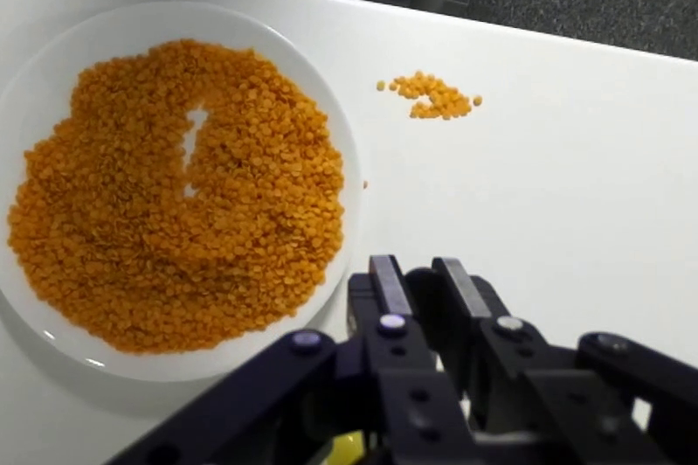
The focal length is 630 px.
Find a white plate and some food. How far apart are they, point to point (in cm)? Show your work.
White plate: at (138, 26), depth ≈ 31.1 cm
Food: at (169, 267), depth ≈ 29.6 cm
Difference in the image plane ≈ 11.9 cm
Depth difference = 31.1 − 29.6 = 1.5 cm
Distance = √(difference in the image plane² + depth difference²) = √(11.9² + 1.5²) = 12.0 cm
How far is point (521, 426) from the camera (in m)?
0.109
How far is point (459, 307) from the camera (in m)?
0.142
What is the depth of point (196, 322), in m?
0.294
